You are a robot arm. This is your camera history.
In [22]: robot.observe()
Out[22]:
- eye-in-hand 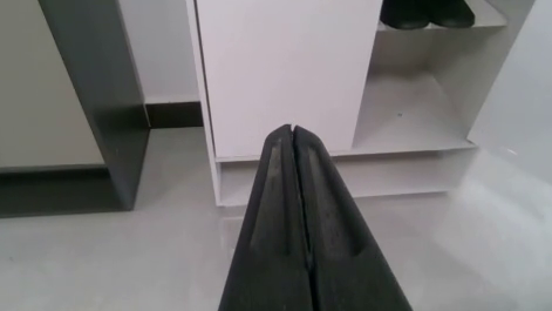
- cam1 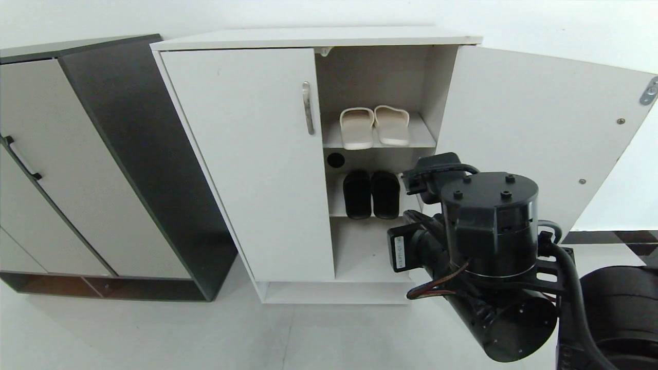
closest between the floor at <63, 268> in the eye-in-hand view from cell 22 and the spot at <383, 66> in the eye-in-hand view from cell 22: floor at <63, 268> in the eye-in-hand view from cell 22
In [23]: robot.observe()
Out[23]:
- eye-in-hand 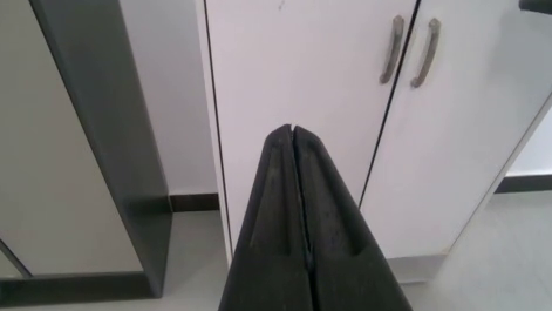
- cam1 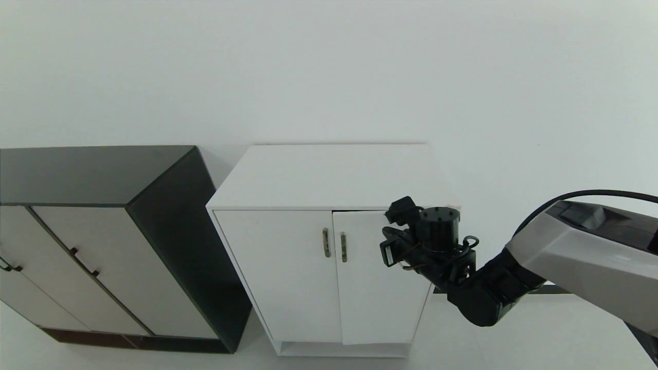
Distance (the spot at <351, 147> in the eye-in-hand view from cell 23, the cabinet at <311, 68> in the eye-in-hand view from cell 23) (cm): 18
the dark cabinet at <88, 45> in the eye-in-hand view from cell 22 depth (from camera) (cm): 64
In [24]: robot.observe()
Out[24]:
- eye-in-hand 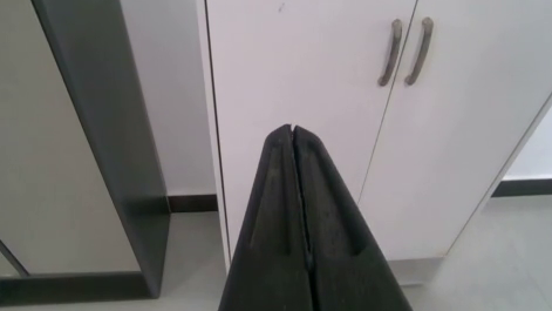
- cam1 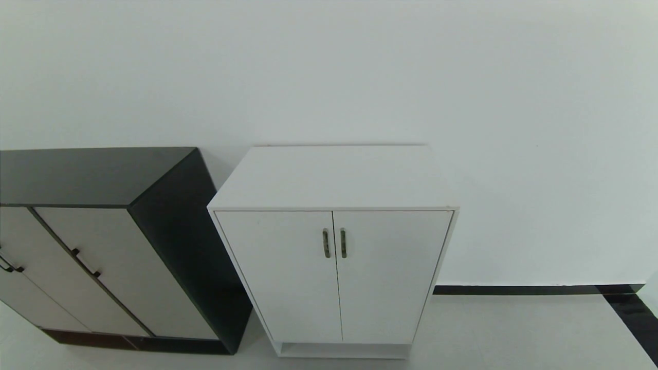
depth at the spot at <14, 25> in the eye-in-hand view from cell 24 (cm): 46
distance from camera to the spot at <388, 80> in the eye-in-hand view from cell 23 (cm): 57
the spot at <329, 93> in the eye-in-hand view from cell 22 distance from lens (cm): 66
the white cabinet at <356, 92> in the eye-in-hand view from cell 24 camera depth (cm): 58
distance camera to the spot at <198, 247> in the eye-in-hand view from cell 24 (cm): 111
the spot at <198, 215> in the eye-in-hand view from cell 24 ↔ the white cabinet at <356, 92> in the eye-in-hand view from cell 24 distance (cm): 75
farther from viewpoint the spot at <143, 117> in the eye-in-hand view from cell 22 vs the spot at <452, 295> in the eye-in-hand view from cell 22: spot at <143, 117> in the eye-in-hand view from cell 22
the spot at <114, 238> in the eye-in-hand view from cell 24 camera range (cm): 79
